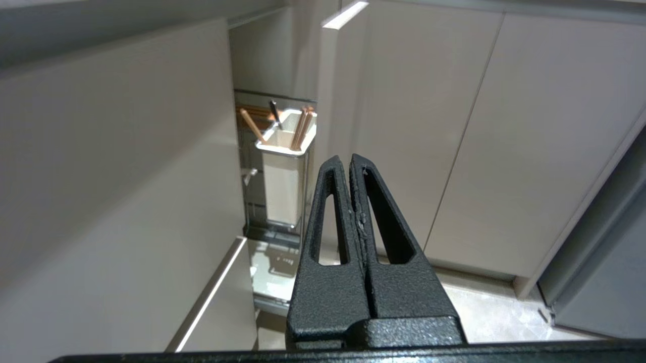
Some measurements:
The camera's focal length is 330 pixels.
Which is nearer in depth, the spot at pixel [248, 165] or the spot at pixel [192, 77]? -> The spot at pixel [192, 77]
Which is closer to where the photo was taken from, the spot at pixel [110, 59] or the dark utensil at [274, 112]? -> The spot at pixel [110, 59]
What's the camera's distance to the spot at pixel [630, 194]? No need to be exact. Spell it out. -> Six hundred ninety-one millimetres
Checking: how far is the spot at pixel [626, 262] from my camera right now? No need to be exact. Spell it out. -> Seven hundred fifty-five millimetres
Any idea how far the spot at pixel [192, 77] is from the dark utensil at [274, 112]? No need to be exact. Spell it out. -> Two hundred ninety-four millimetres
Kindly provide the distance between the spot at pixel [248, 165] and the spot at pixel [110, 59]. No need to be exact. Spell it out. -> Four hundred nine millimetres
